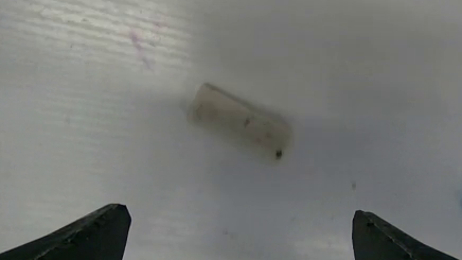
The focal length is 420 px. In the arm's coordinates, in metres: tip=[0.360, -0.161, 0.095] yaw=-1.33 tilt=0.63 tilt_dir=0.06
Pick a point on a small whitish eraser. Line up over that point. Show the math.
Small whitish eraser: at (252, 128)
Going straight down, the gripper lands at: (224, 161)
Error right in the image ≈ 0.015 m
Error up in the image ≈ 0.019 m
Image right, in the arm's axes = (cos(yaw), sin(yaw)) = (cos(-1.33), sin(-1.33)) = (0.238, -0.971)
Image up, in the arm's axes = (-sin(yaw), cos(yaw)) = (0.971, 0.238)
Move = error right × image right + error up × image up = 0.015 × (0.238, -0.971) + 0.019 × (0.971, 0.238) = (0.022, -0.010) m
New position = tip + move = (0.360, -0.161) + (0.022, -0.010) = (0.382, -0.171) m
Length of the move = √(0.022² + (-0.010)²) = 0.024 m
Lined up already (within 0.02 m)? 0.024 ≥ 0.02, so no
